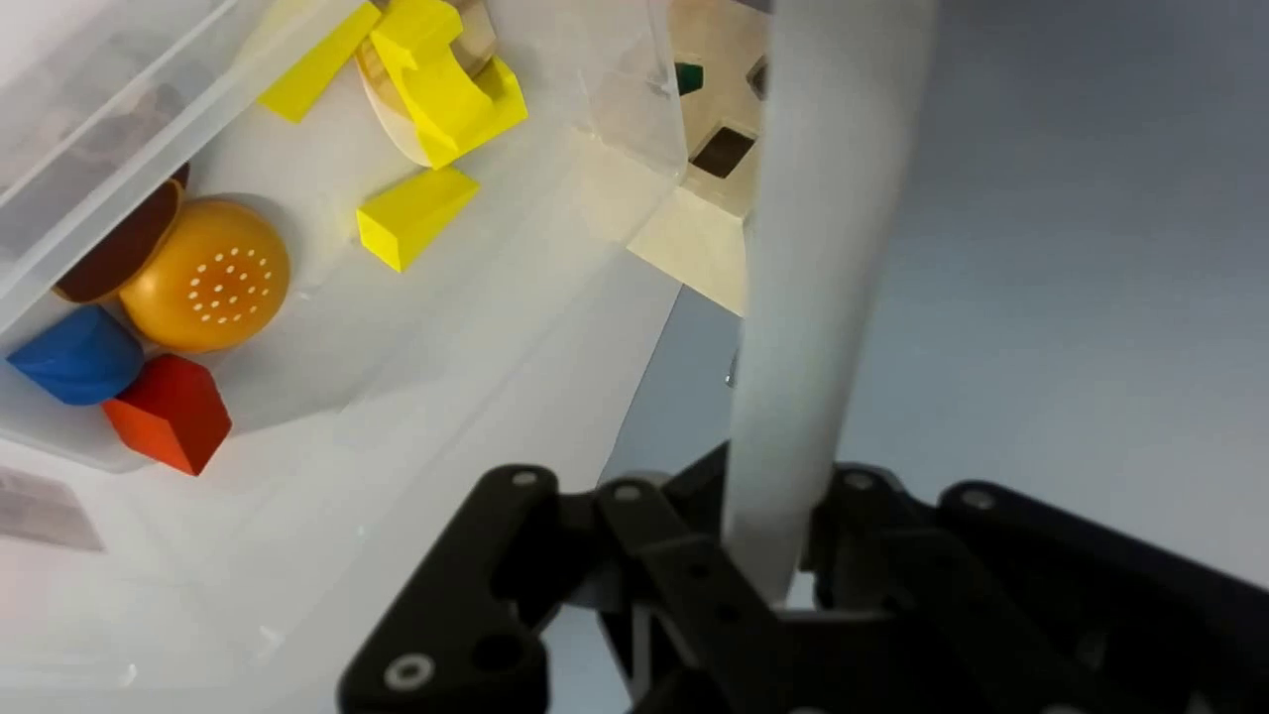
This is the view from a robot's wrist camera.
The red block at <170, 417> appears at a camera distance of 31 centimeters.
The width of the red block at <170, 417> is 5 centimeters.
